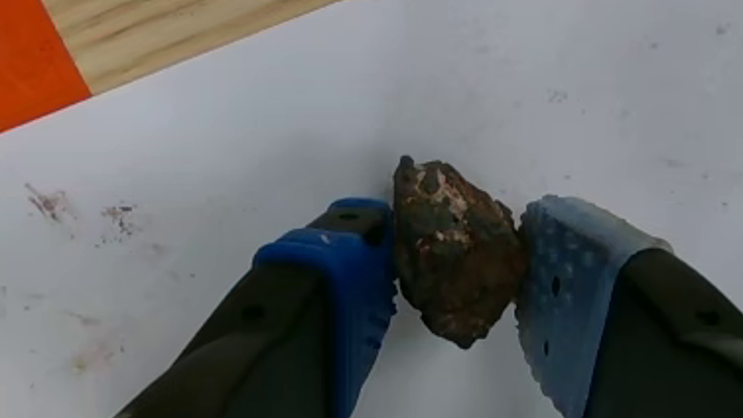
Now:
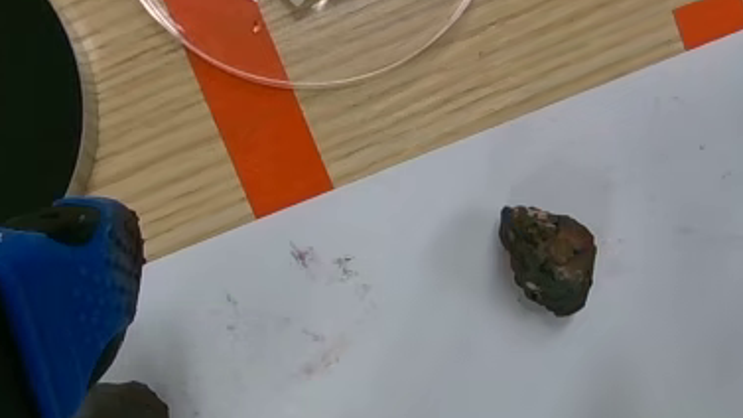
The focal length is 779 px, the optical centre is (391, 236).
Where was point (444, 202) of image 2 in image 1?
[281, 118]
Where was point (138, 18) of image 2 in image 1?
out of view
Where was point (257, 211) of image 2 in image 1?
out of view
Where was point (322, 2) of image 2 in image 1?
out of view
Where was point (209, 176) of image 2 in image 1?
out of view
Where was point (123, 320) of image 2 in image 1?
on the gripper
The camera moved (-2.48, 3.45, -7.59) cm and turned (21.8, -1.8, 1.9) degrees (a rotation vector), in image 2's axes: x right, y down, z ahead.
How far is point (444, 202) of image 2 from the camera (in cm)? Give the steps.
In image 1: (281, 118)
Lens distortion: small
Corrected for the turn = (281, 118) rotated by (-21.8, 1.8, -1.9) degrees = (306, 422)
Parallax in y = 422 - 202 = 220 px
Pixels from centre = 422 - 236 = 186 px
Depth = (focal length * move down - pixels from centre * move ahead) / parallax = (779 * 3.45 - 186 * (-7.59)) / 220 = (2687.55 - (-1411.74)) / 220 = 4099.29 / 220 = 18.6 cm
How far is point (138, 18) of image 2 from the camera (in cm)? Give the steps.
In image 1: out of view, so can't triangulate
Estimated depth ~ 18.0 cm
